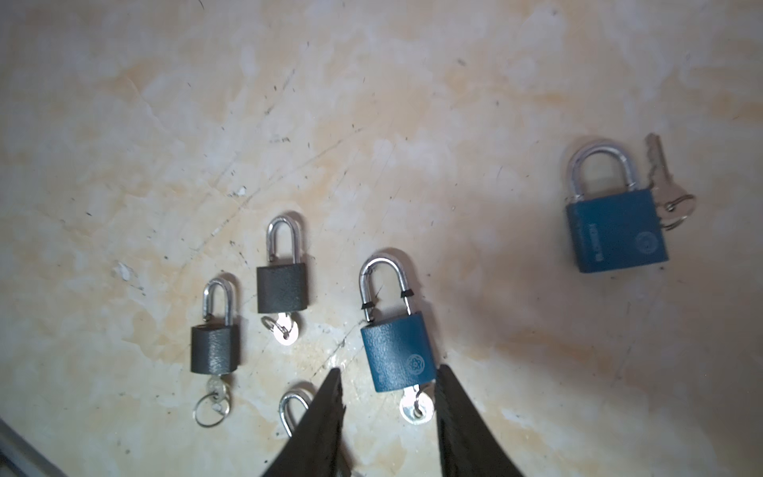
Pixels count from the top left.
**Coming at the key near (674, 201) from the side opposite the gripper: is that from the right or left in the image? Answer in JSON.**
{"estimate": "right"}

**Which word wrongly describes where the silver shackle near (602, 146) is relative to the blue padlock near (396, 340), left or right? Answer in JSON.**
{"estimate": "left"}

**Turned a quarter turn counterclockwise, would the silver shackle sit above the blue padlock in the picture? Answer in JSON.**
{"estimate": "yes"}

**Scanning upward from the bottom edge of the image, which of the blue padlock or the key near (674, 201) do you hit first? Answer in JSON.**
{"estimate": "the blue padlock"}

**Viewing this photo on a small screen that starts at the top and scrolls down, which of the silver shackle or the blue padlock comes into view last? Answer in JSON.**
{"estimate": "the blue padlock"}

